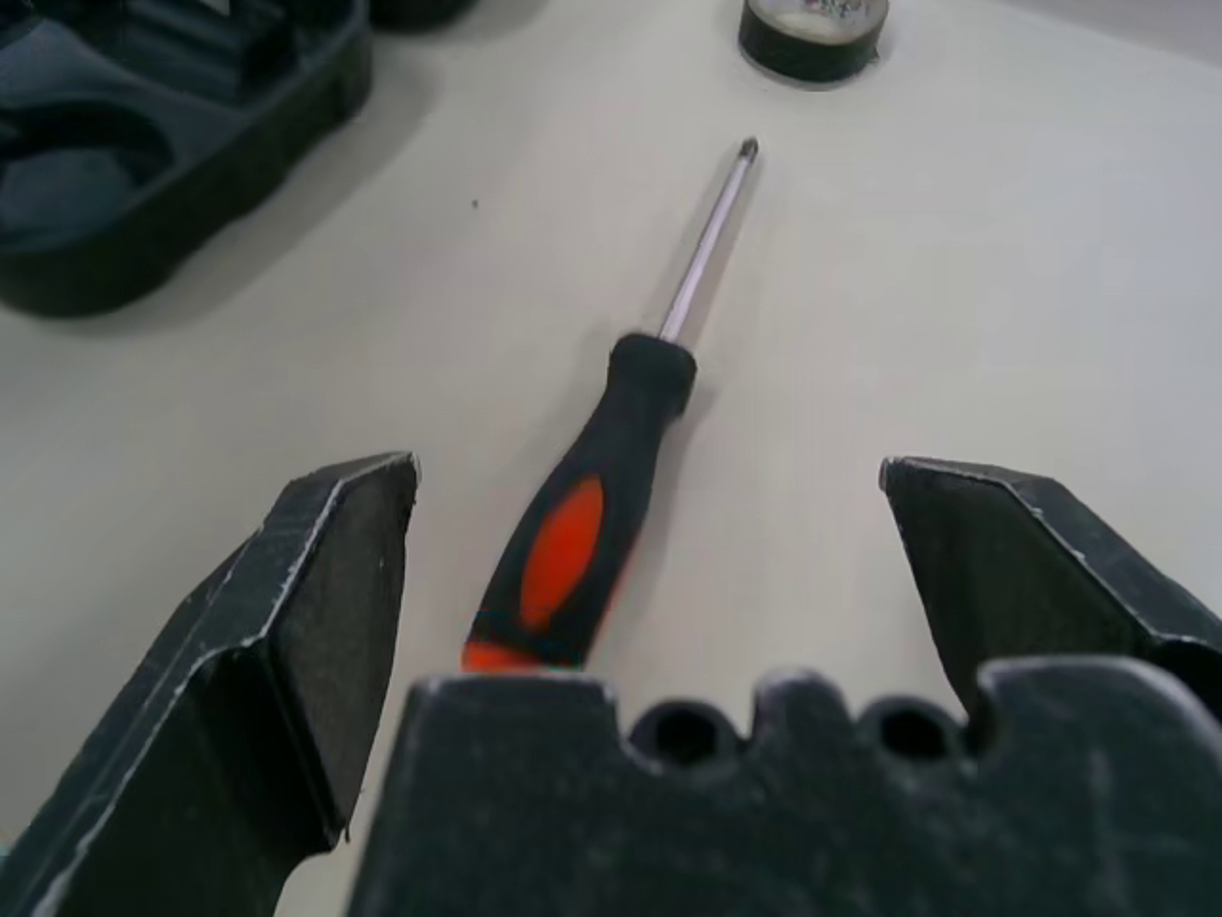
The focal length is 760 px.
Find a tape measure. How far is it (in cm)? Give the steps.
Location: (804, 39)
Edge pixels: (739, 42), (877, 42)
Size in the image = 877 - 739 = 138 px
True size: about 4.8 cm
Depth = focal length * true size / size in the image = 760 * 4.8 / 138 = 26.4 cm
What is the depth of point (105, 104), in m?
0.204
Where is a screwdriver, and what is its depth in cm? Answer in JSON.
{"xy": [548, 593], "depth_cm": 14.4}
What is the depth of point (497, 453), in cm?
18.3
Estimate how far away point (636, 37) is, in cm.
27.4
